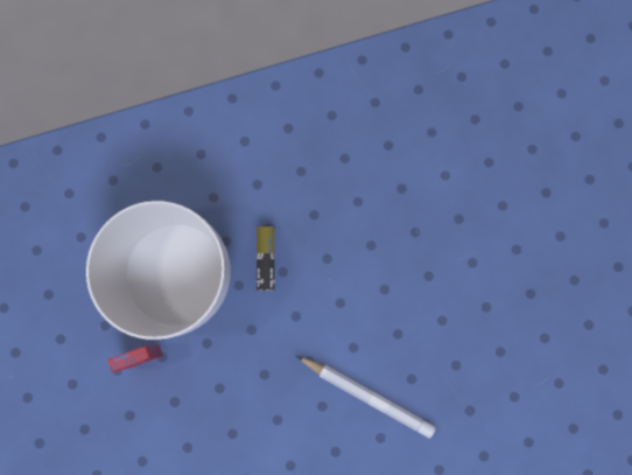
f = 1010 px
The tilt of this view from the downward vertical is 6 degrees.
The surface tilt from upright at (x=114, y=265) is 10 degrees.
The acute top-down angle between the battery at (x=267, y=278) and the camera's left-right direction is 90 degrees.
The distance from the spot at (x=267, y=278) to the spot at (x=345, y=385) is 102 millimeters.
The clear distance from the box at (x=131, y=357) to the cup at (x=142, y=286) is 8 millimeters.
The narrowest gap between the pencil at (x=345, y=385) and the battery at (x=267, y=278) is 53 millimeters.
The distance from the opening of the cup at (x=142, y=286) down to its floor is 77 millimeters.
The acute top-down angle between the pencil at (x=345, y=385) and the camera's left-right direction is 29 degrees.
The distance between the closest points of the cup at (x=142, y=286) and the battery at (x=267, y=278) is 21 millimeters.
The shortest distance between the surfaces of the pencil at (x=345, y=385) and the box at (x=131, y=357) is 103 millimeters.
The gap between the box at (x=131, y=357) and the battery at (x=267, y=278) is 87 millimeters.
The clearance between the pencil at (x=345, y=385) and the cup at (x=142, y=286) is 71 millimeters.
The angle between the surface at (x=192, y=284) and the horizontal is 0 degrees.
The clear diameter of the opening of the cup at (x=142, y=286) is 94 millimeters.
